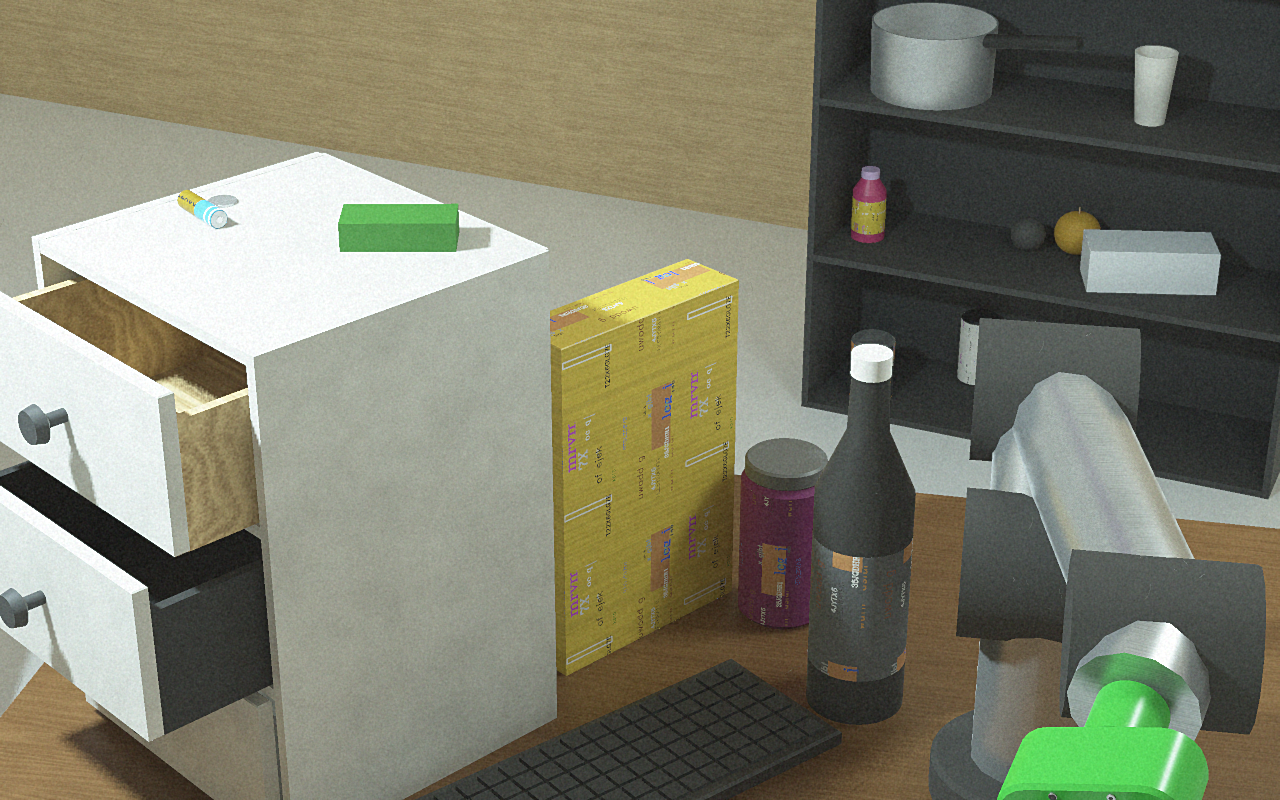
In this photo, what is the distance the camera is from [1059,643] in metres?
1.573

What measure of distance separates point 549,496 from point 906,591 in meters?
0.284

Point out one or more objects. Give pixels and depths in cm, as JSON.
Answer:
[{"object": "jar", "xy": [777, 531], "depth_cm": 183.1}, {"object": "bottle", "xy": [861, 559], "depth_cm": 169.1}]

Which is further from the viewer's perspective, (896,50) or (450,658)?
(896,50)

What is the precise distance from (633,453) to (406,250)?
0.291m

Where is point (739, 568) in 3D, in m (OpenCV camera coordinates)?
(0.083, 0.140, 1.883)

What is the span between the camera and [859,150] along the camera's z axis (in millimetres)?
3863

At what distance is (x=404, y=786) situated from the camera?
166.8cm

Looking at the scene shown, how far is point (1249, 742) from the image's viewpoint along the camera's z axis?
1.737 meters

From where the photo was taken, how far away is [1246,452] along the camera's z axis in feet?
12.131

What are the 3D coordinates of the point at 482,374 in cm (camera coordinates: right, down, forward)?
(-11.0, -1.8, 158.3)

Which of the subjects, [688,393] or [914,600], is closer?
[688,393]

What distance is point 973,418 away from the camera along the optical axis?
5.306ft

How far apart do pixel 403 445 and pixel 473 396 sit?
0.213 feet

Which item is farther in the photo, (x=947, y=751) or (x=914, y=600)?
(x=914, y=600)

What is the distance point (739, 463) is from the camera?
368.6cm

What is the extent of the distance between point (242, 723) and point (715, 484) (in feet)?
1.543

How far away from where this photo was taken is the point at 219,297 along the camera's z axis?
1.518 metres
